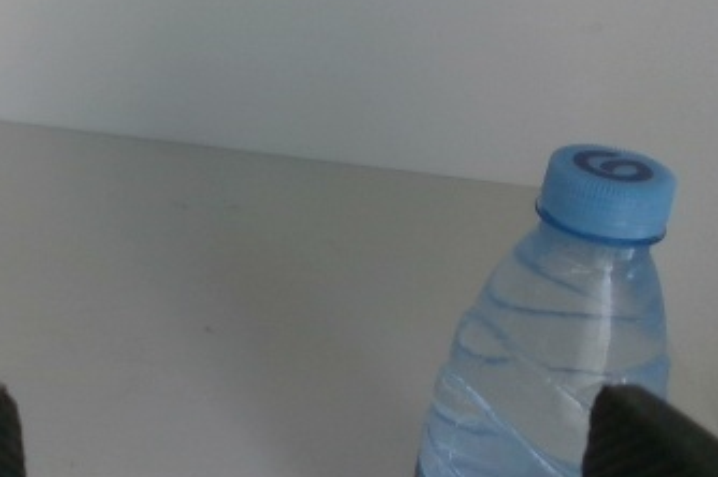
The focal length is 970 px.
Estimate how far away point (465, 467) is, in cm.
26.2
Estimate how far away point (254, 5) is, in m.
0.61
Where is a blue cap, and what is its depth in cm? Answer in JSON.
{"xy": [609, 188], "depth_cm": 23.2}
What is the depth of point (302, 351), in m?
0.45
